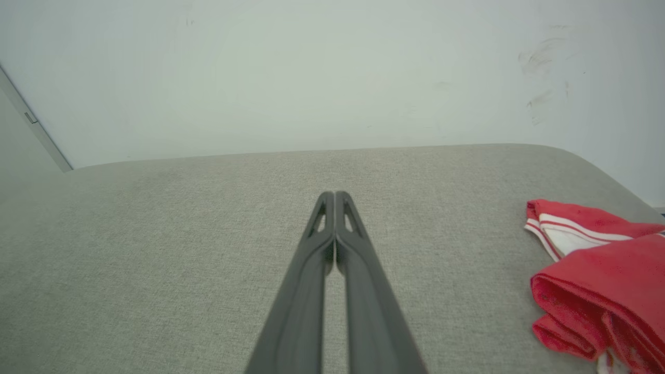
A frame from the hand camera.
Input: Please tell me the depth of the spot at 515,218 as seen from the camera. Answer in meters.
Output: 0.269 meters
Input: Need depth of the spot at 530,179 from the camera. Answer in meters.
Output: 0.328 meters
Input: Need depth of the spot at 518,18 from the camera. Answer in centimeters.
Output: 47.3 centimeters
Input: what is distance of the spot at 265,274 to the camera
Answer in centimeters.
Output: 23.9 centimeters
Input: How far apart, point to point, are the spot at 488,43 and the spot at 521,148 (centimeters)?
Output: 23.4 centimeters
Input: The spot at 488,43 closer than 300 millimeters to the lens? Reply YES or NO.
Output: NO
